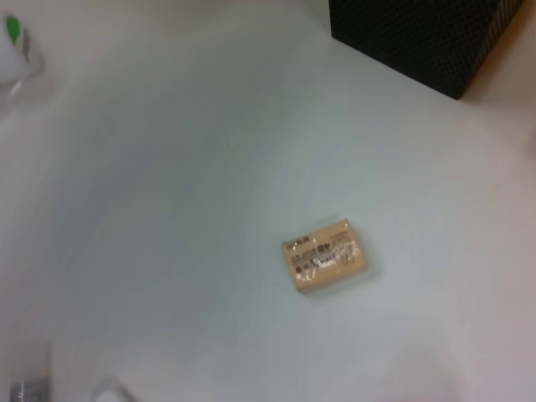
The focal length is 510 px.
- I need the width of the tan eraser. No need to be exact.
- Probably around 2 cm.
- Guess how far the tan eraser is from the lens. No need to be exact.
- Depth: 22 cm.
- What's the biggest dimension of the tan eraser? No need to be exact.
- I'd say 3 cm.
